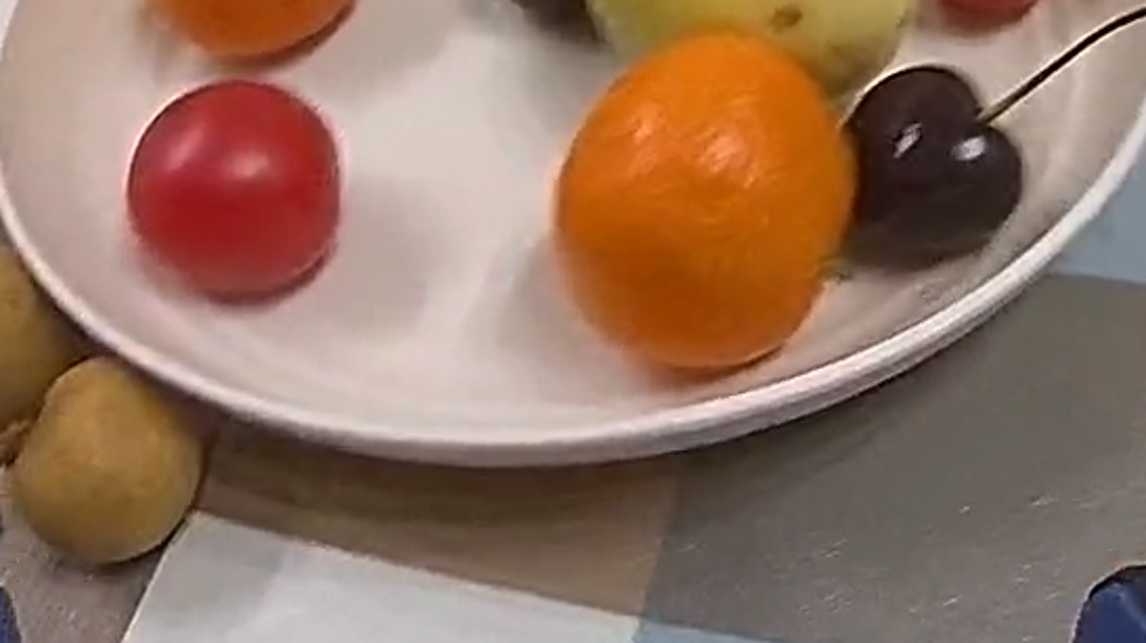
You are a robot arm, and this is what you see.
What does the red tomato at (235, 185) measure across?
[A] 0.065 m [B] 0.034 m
B

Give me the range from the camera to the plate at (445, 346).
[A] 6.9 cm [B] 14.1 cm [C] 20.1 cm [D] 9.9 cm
C

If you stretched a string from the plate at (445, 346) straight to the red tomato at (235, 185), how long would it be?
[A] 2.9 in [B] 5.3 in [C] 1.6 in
C

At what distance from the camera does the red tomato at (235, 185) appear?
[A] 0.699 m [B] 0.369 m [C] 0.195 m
C

